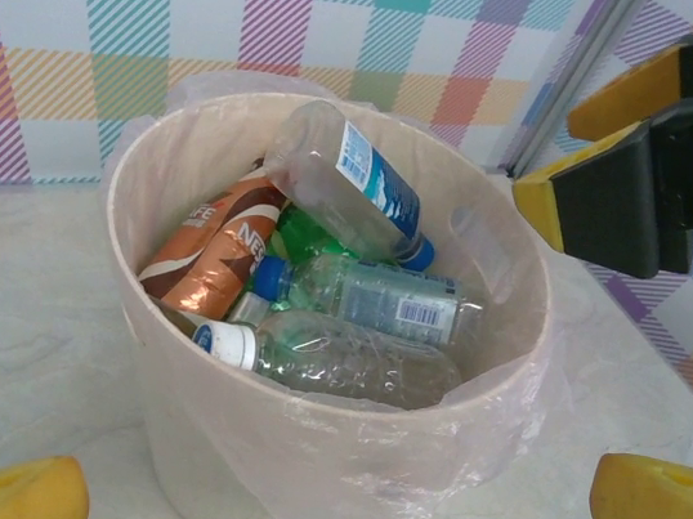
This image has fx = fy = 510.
Q1. how far from the blue cap at (271,268) are the gripper tips right now
[centimeters] Write numbers in words.
A1. twenty-eight centimetres

Q2. Need the left-right offset of the bin at (268,468) wrt the fingertips. [centimeters] Write numbers in words.
A2. left three centimetres

Q3. With 5 centimetres more along my pointing direction, would I still be short of the bin at (268,468)?
A3. yes

